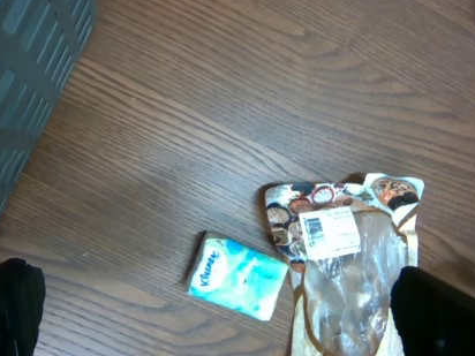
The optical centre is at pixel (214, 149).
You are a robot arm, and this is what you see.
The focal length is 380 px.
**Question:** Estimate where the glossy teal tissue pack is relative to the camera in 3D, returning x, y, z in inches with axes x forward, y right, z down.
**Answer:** (12.2, 0.8, 4.1)

